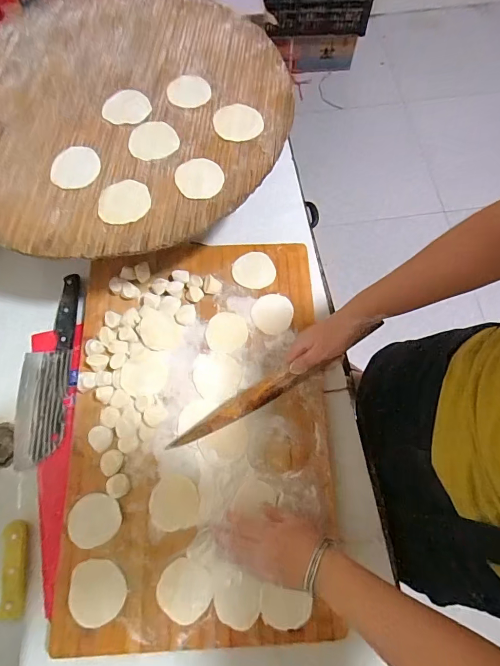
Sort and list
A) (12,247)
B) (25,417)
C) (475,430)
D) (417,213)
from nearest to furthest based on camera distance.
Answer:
(475,430)
(12,247)
(25,417)
(417,213)

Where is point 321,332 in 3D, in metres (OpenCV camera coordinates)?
(0.094, -0.002, 0.501)

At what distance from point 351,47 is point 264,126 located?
1.658m

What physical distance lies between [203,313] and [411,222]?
1206 millimetres

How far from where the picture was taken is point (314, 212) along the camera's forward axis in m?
1.290

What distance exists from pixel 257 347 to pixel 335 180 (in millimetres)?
1253

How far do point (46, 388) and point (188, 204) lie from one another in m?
0.360

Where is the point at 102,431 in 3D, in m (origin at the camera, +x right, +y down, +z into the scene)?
(-0.212, 0.140, 0.560)

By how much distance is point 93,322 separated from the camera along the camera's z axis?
0.617 meters

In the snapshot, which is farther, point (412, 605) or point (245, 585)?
point (245, 585)

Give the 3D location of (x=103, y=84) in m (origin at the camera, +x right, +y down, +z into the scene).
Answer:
(-0.230, -0.393, 0.591)

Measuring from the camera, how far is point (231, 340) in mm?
610

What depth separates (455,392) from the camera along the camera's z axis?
0.429 metres

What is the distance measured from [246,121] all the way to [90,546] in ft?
2.093

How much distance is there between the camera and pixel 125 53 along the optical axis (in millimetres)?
606

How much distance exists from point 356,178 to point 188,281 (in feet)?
4.318

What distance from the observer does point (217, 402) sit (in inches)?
22.80

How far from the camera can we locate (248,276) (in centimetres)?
64.2

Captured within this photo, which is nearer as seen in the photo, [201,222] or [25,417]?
[201,222]

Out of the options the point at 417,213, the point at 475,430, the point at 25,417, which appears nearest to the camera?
the point at 475,430

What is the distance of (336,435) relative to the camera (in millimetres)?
622

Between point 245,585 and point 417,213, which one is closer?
point 245,585

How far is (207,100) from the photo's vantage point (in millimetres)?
582
